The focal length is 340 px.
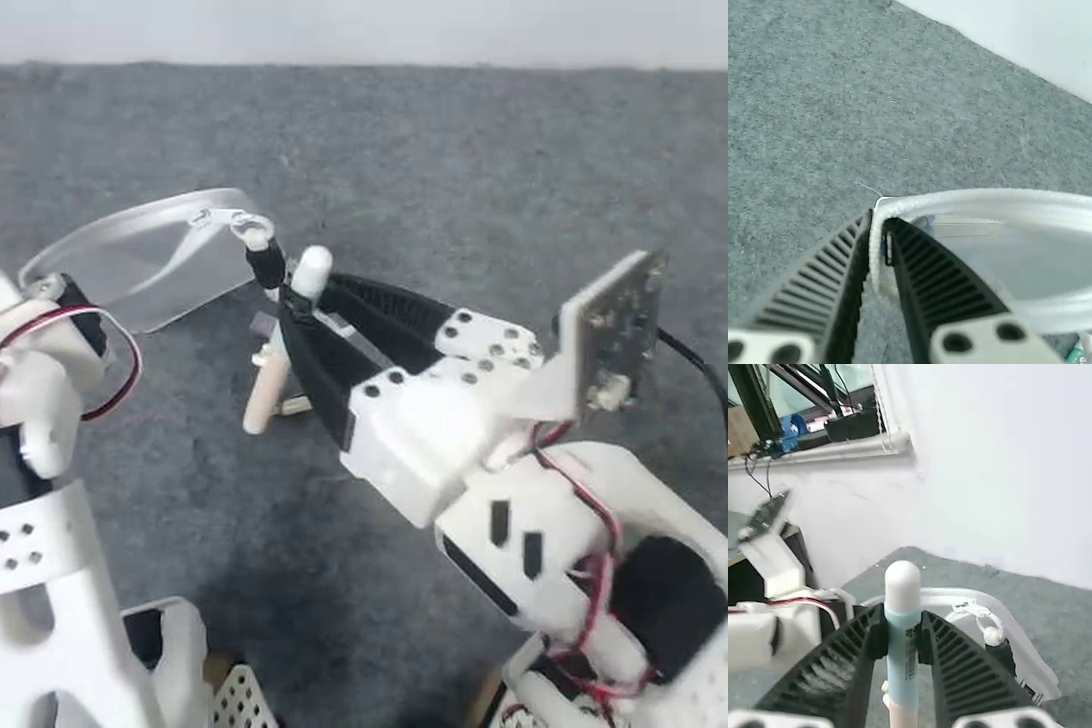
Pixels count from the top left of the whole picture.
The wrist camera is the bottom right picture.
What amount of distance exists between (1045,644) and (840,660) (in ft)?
1.32

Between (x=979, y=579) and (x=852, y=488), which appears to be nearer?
(x=979, y=579)

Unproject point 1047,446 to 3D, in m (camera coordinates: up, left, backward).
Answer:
(0.140, -0.193, -0.472)

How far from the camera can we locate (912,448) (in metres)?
0.66

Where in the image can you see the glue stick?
(902, 626)

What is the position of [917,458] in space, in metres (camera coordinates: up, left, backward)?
(0.170, -0.016, -0.663)

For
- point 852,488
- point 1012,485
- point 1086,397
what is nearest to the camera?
point 1086,397

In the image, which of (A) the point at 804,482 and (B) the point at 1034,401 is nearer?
(B) the point at 1034,401

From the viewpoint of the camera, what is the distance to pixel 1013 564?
25.18 inches

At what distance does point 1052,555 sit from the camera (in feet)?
1.86

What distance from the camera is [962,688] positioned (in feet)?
0.28

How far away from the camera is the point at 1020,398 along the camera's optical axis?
46.4 centimetres

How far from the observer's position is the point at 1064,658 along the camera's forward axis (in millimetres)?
407

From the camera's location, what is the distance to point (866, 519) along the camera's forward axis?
0.91 metres

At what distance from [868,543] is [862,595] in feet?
0.94

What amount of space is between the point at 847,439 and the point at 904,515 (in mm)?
227

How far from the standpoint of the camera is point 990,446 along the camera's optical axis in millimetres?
536

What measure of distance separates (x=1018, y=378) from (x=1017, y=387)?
12mm
